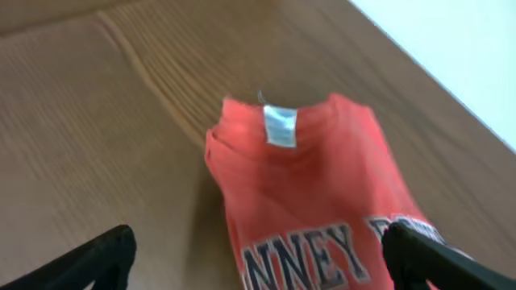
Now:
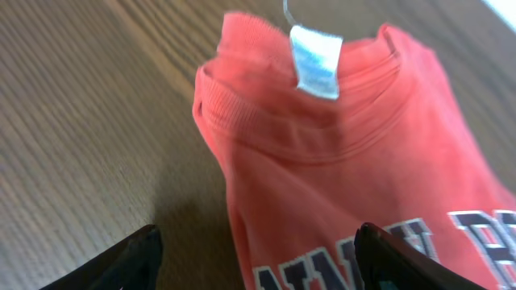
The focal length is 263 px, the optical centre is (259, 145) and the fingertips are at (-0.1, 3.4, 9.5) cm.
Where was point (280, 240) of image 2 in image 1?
[255, 232]
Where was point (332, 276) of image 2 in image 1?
[284, 251]
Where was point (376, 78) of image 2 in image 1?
[323, 131]
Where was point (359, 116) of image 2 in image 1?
[310, 157]
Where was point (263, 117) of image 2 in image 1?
[246, 162]
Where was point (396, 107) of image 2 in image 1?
[334, 150]
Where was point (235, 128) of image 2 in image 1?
[230, 168]
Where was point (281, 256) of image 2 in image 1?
[255, 241]
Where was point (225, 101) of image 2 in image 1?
[224, 153]
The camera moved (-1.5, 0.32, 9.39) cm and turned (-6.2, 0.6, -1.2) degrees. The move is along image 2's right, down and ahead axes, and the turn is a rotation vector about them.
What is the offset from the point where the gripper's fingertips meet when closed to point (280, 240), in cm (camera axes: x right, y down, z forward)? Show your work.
Match in image 1: (255, 232)
Lens distortion: small
With the camera's turn undone = (255, 232) rotated by (6.2, -0.6, 1.2) degrees = (251, 201)
Shift in y = 201 - 240 = -39 px
Pixels from centre = 201 - 145 = 56 px
Depth = (focal length * move down - pixels from centre * move ahead) / shift = (263 * 0.32 - 56 * 9.39) / (-39) = (84.16 - 525.84) / (-39) = -441.68 / (-39) = 11.3 cm
Right of the camera = (x - centre x) * depth / focal length = (280 - 259) * 11.3 / 263 = 0.9 cm
Down from the camera = (y - centre y) * depth / focal length = (240 - 145) * 11.3 / 263 = 4.1 cm
From the fingertips = (right, down, depth) - fingertips = (0.9, 4.1, 11.3) - (-0.1, 3.4, 9.5) = (1.0, 0.7, 1.8) cm
Would closing now pinch that exact spot? maybe
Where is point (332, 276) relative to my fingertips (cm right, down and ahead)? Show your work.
Match in image 1: (284, 251)
Lens distortion: small
With the camera's turn undone = (284, 251) rotated by (6.2, -0.6, 1.2) degrees = (279, 220)
Shift in y = 220 - 276 = -56 px
Pixels from centre = 220 - 145 = 75 px
Depth = (focal length * move down - pixels from centre * move ahead) / shift = (263 * 0.32 - 75 * 9.39) / (-56) = (84.16 - 704.25) / (-56) = -620.09 / (-56) = 11.1 cm
Right of the camera = (x - centre x) * depth / focal length = (332 - 259) * 11.1 / 263 = 3.1 cm
Down from the camera = (y - centre y) * depth / focal length = (276 - 145) * 11.1 / 263 = 5.5 cm
From the fingertips = (right, down, depth) - fingertips = (3.1, 5.5, 11.1) - (-0.1, 3.4, 9.5) = (3.2, 2.1, 1.6) cm
Would closing now pinch that exact spot? no
